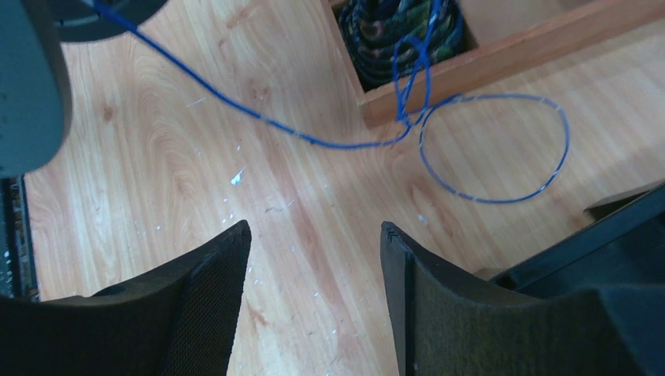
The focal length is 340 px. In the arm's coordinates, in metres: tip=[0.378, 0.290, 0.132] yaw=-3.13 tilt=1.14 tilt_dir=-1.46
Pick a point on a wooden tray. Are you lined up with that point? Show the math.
Wooden tray: pixel (541, 29)
Going straight down, the gripper lands at: (353, 250)
Offset right in the picture ≈ 0.132 m
Offset up in the picture ≈ 0.133 m
Picture right, in the arm's axes = (cos(yaw), sin(yaw)) = (cos(-3.13), sin(-3.13)) = (-1.000, -0.012)
Picture up, in the arm's axes = (-sin(yaw), cos(yaw)) = (0.012, -1.000)
Move = offset right × picture right + offset up × picture up = 0.132 × (-1.000, -0.012) + 0.133 × (0.012, -1.000) = (-0.130, -0.135) m
Target = tip + move = (0.378, 0.290) + (-0.130, -0.135) = (0.248, 0.155) m
Length of the move = √((-0.130)² + (-0.135)²) = 0.187 m
Lined up (within 0.02 m)? 0.187 ≥ 0.02, so no
